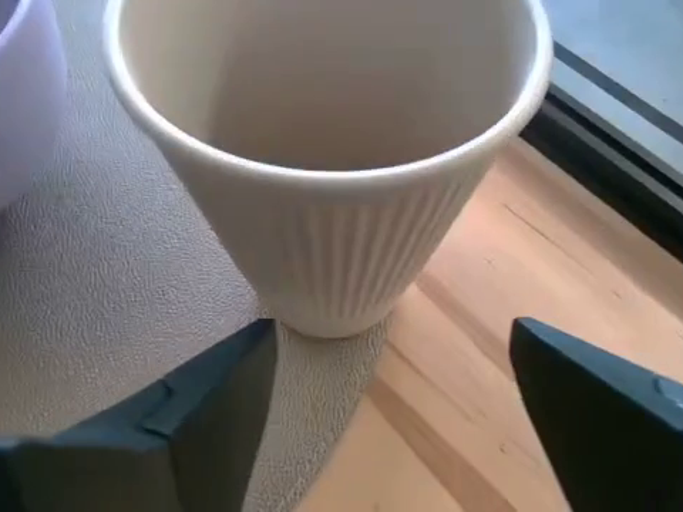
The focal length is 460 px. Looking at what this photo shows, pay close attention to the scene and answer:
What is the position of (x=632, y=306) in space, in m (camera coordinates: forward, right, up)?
(0.177, 0.114, -0.020)

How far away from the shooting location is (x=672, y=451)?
0.193 ft

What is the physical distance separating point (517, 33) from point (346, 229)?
0.05m

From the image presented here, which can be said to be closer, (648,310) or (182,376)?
(182,376)

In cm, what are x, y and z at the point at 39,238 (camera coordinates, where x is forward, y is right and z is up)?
(18.3, -11.8, 0.7)

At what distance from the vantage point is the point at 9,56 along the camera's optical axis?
0.13 metres

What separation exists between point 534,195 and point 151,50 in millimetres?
169

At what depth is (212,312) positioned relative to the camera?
6.69 inches

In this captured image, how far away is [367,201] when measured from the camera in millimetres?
65

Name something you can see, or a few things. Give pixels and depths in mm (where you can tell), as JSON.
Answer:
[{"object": "ribbed cup", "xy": [327, 157]}, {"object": "mat", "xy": [64, 342], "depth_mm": 163}]

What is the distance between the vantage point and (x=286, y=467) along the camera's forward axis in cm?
14.6

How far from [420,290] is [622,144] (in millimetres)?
114

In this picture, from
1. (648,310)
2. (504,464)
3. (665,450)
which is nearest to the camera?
(665,450)

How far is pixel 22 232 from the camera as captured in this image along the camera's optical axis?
0.18 meters

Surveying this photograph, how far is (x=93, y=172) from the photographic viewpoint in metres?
0.20

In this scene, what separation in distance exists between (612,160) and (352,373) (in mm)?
143

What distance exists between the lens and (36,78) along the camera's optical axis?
145 mm

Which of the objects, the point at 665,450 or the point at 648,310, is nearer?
the point at 665,450
